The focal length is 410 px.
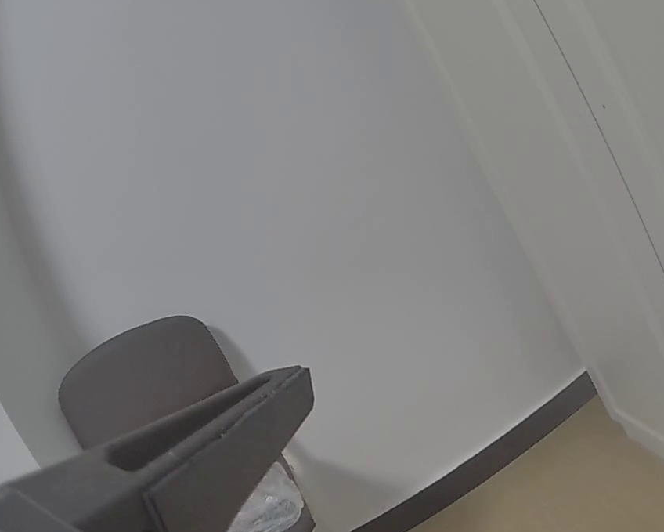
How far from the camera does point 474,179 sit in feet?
3.08

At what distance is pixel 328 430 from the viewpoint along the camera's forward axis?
40.15 inches

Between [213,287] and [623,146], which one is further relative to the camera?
[213,287]

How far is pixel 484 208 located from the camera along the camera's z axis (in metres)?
0.95

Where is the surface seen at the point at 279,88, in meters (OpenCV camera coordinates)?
(-0.142, -0.400, 0.921)

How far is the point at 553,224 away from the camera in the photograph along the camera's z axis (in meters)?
0.56

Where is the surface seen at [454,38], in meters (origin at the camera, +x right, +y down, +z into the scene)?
(0.173, -0.352, 0.546)

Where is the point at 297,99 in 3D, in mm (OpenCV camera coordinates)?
(-97, -376, 923)

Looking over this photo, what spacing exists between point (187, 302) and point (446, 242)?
623 mm

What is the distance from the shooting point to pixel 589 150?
1.231ft

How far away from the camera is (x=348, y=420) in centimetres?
101.7

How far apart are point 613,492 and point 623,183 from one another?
76.7 centimetres

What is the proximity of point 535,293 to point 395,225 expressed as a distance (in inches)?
16.21

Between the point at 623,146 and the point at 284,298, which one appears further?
the point at 284,298

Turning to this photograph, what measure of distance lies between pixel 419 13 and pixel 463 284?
0.64 meters

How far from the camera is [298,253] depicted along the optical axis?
965mm

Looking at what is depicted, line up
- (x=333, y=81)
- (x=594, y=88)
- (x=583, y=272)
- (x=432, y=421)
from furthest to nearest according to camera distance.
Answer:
(x=432, y=421) → (x=333, y=81) → (x=583, y=272) → (x=594, y=88)

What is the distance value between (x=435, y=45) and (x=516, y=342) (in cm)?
76.1

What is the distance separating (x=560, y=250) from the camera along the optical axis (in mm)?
592

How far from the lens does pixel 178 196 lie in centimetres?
95.6

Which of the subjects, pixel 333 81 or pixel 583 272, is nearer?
pixel 583 272

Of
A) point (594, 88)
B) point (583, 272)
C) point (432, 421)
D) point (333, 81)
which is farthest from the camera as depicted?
point (432, 421)

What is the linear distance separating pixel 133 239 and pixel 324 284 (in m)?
0.46
